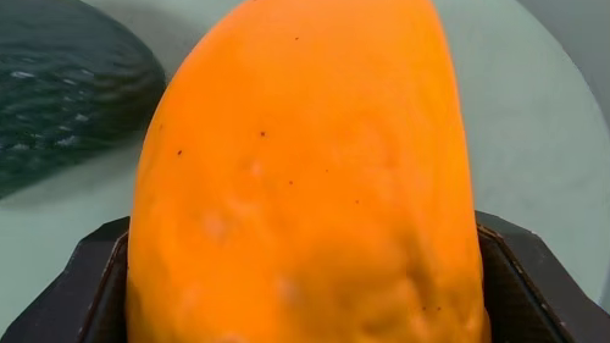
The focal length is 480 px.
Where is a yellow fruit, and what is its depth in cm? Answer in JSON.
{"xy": [299, 203], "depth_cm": 6.1}
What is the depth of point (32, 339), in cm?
6.1
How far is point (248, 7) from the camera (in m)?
0.076
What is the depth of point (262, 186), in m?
0.062
